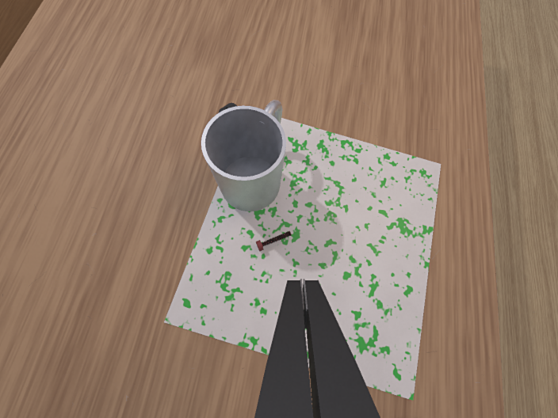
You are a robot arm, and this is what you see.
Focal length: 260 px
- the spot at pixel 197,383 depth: 24 centimeters
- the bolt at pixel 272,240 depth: 27 centimeters
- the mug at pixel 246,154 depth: 30 centimeters
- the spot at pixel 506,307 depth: 86 centimeters
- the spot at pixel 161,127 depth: 31 centimeters
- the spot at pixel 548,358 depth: 82 centimeters
